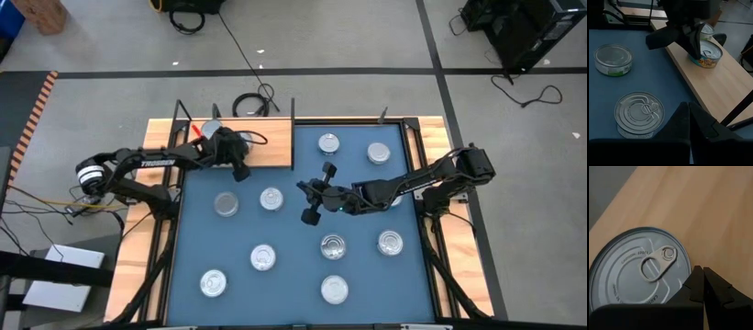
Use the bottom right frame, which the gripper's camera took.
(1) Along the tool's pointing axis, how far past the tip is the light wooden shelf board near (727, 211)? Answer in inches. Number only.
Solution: 2.3
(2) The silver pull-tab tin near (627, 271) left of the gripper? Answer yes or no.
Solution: yes
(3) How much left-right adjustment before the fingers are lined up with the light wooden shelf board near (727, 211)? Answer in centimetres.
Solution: 2.6 to the right
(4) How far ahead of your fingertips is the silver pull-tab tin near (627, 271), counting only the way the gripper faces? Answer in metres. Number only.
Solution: 0.015
